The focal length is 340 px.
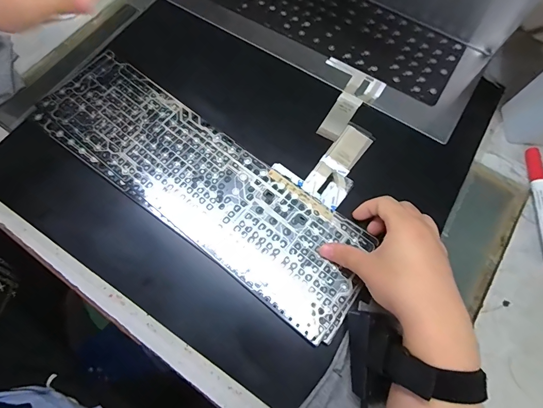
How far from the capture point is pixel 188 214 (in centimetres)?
36.5

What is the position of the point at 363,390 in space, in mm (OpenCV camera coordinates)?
(77, 157, 294)

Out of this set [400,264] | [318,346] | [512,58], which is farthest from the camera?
[512,58]

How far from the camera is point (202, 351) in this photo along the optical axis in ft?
1.049

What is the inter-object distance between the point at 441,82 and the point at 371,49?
10.2 cm

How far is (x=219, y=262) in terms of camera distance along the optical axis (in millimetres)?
349

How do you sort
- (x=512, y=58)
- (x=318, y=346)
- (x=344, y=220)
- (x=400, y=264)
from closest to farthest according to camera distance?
(x=400, y=264), (x=318, y=346), (x=344, y=220), (x=512, y=58)

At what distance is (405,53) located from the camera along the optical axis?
0.480 metres

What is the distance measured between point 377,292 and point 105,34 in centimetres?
47.7

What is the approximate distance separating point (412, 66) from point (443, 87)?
48 mm

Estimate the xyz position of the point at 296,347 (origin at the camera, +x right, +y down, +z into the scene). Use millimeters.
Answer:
(22, 135, 324)

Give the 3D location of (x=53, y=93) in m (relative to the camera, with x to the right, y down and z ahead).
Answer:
(-0.274, -0.139, 0.409)

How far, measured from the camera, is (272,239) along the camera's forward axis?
1.191 ft

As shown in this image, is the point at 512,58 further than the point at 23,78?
Yes

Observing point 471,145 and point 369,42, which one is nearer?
point 471,145

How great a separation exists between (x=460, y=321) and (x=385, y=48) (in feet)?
1.211

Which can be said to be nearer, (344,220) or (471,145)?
(344,220)

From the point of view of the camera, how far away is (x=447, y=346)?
260 mm

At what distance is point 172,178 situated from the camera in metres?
0.381

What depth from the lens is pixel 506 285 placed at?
374 millimetres

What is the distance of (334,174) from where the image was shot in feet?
1.304

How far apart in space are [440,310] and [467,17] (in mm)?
439

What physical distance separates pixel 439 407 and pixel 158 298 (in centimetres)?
25.0
